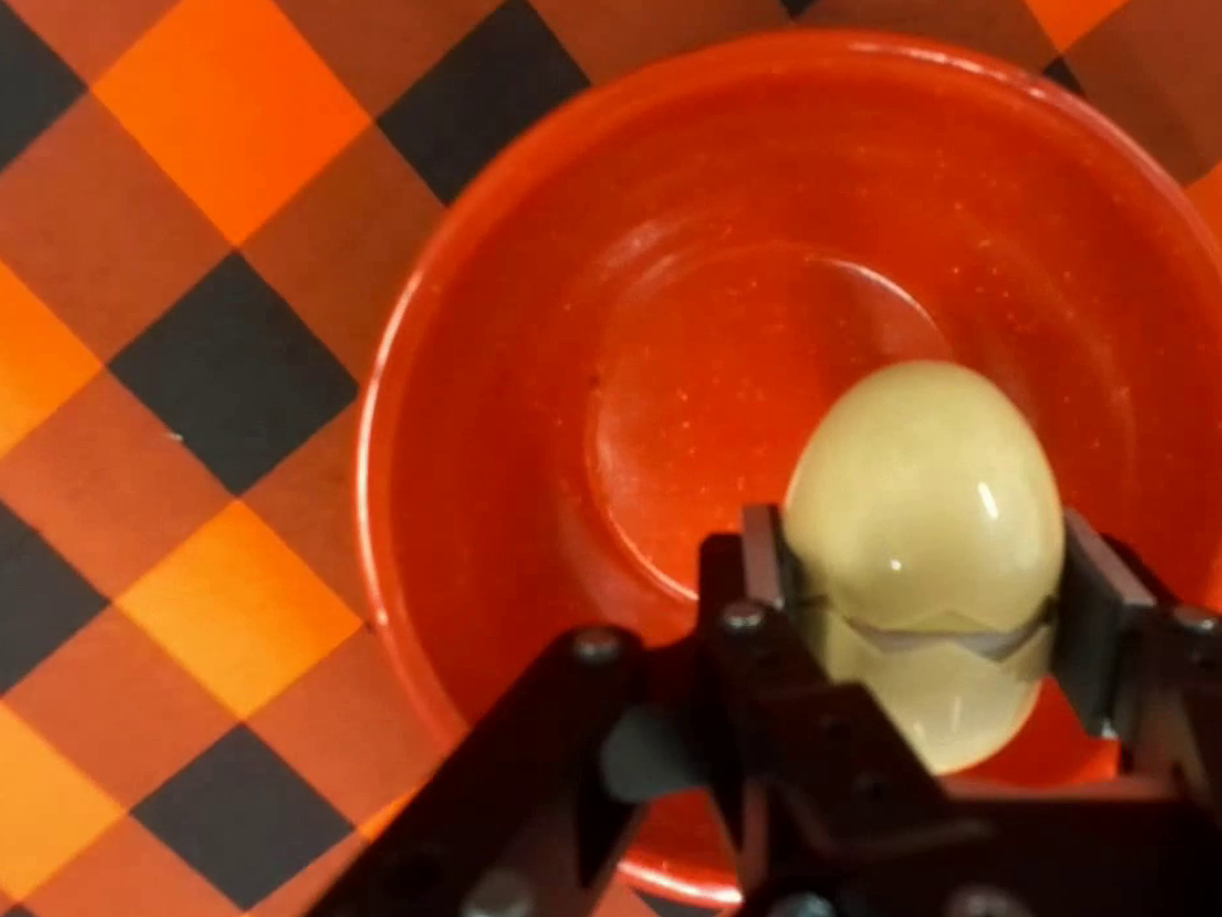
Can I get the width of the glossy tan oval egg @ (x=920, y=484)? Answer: 4.1 centimeters
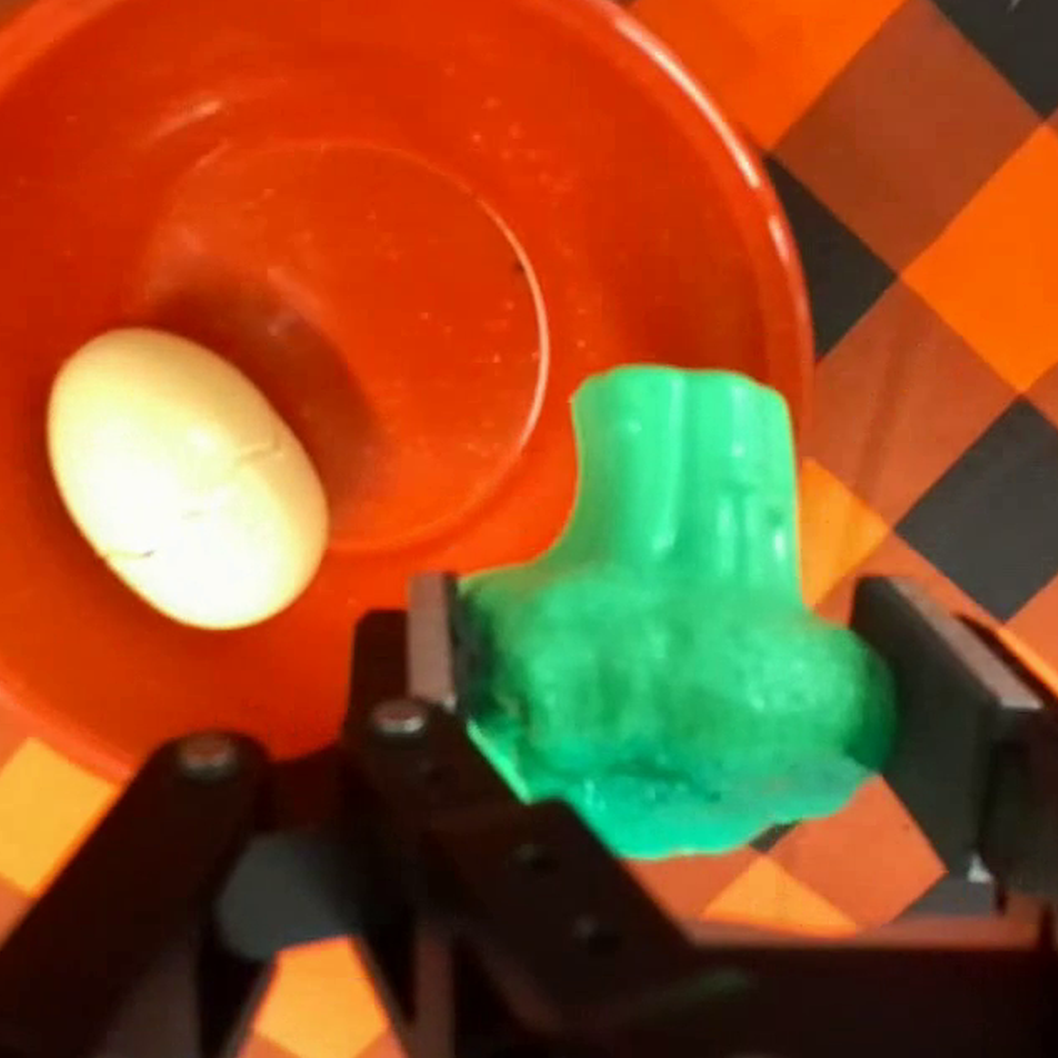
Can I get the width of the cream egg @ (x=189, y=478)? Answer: 4.4 centimeters
